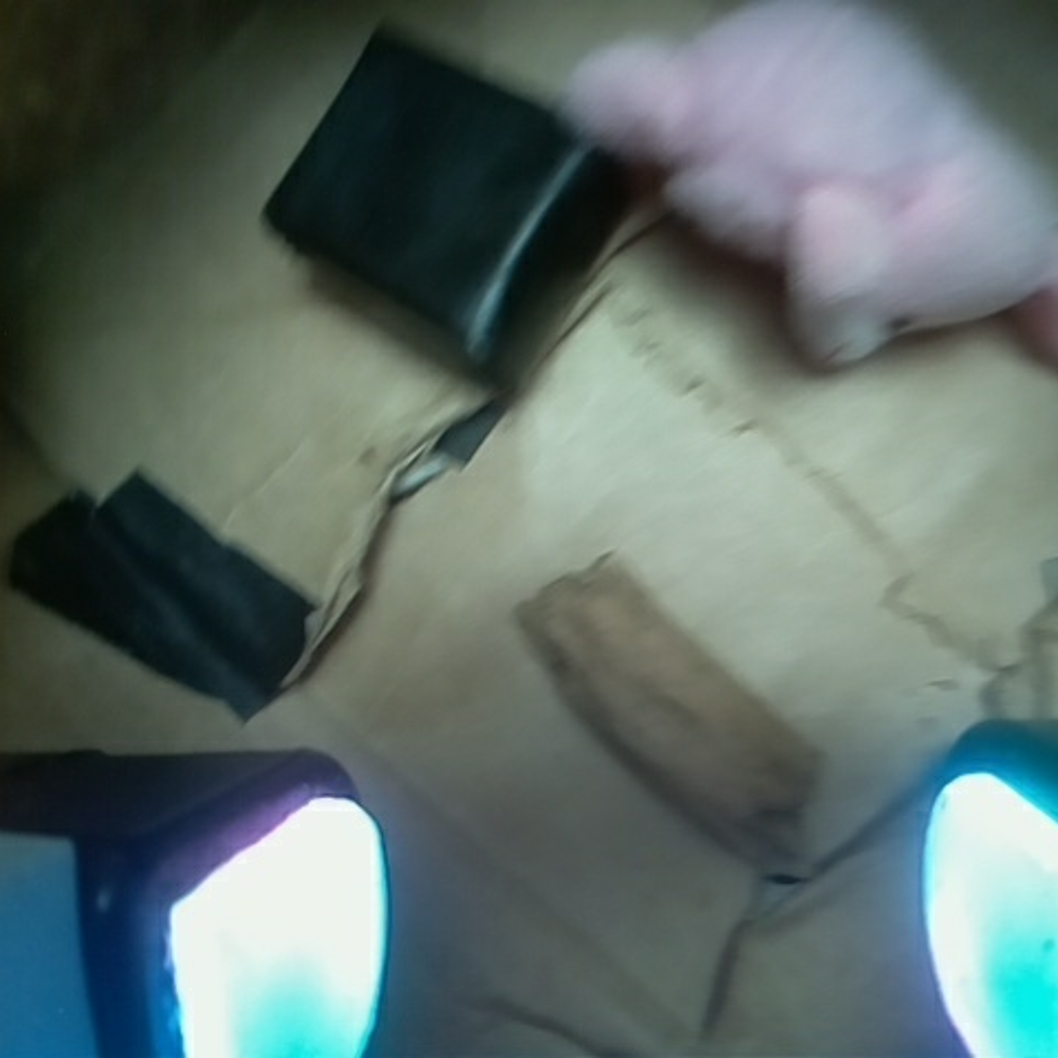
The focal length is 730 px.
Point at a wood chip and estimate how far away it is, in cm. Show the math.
Position in the image: (662, 710)
Opposite edges: (542, 586), (801, 832)
Span in the image = √((801 - 542)² + (832 - 586)²) = 357 px
Actual span ≈ 6.3 cm
Distance = focal length · actual span / span in the image = 730 · 6.3 / 357 = 12.9 cm
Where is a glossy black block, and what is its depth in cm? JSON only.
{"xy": [435, 190], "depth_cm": 11.1}
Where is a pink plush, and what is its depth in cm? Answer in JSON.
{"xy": [873, 190], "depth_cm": 9.7}
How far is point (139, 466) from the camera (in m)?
0.13
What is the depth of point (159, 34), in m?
0.13
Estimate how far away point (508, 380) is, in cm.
12.0
